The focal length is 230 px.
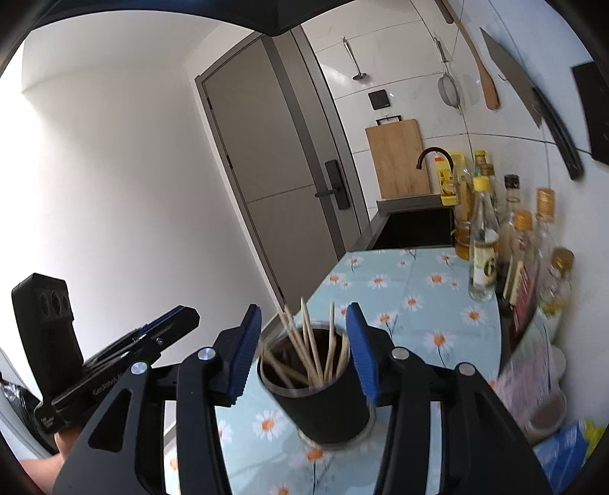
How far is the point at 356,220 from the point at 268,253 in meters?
0.784

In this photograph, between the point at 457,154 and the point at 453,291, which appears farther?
the point at 457,154

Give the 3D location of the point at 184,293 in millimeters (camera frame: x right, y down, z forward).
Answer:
(-765, 260, 1364)

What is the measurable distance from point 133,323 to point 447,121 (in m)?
1.935

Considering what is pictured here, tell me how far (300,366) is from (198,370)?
0.230 meters

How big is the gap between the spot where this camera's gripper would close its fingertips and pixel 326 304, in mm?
461

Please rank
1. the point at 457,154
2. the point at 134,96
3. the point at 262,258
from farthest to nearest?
1. the point at 262,258
2. the point at 134,96
3. the point at 457,154

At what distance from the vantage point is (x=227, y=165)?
1564mm

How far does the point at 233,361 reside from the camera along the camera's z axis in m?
0.079

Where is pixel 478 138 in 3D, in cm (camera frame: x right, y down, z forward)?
(63.6, -41.2, 58.5)

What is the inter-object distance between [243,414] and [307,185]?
1.238 m

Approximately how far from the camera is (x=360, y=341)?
9.7 centimetres

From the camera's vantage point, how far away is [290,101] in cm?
112.3

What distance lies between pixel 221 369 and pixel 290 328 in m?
0.200

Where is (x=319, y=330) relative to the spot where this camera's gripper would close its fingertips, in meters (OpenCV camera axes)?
(0.019, 0.056, 0.139)

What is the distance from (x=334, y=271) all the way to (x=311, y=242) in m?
0.831

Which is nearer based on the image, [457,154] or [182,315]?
[182,315]

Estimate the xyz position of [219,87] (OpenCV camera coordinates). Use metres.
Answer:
(-0.579, -1.165, 1.268)

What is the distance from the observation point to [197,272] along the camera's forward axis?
1.460 meters

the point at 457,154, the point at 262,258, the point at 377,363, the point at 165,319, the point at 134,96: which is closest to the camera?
the point at 377,363

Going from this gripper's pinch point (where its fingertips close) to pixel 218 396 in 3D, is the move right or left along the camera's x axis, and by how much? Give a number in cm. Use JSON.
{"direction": "left", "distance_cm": 3.0}

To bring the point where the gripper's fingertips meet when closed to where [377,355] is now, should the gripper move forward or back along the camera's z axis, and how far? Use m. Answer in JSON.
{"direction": "back", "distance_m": 0.048}

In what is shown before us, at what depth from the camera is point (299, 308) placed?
194.8 cm

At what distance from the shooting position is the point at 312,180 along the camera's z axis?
1.322m

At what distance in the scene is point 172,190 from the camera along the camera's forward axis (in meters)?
1.307

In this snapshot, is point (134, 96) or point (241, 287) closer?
point (134, 96)

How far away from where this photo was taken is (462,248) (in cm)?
52.7
